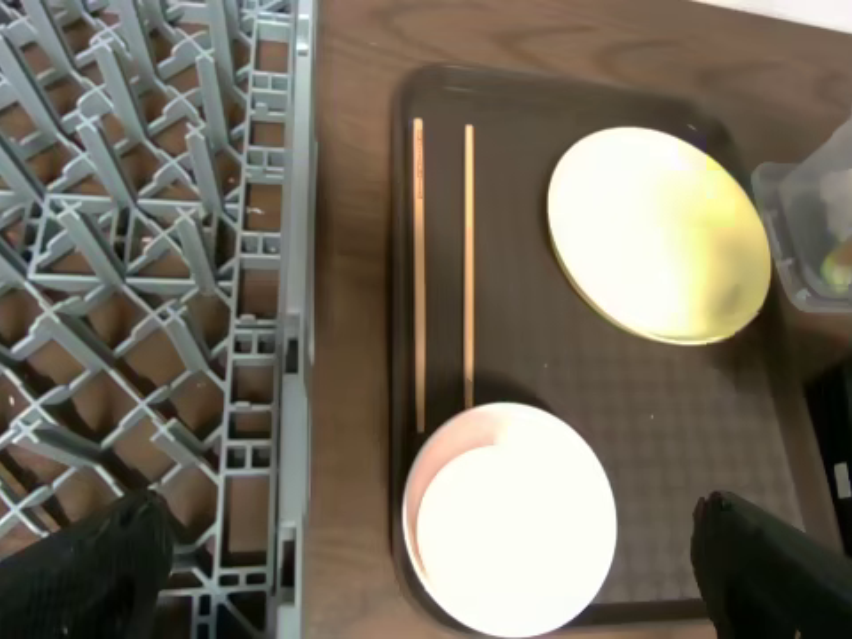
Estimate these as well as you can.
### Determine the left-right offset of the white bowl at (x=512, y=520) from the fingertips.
0.051 meters to the right.

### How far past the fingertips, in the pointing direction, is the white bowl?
0.187 meters.

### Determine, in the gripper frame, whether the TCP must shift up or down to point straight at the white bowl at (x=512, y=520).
Down.

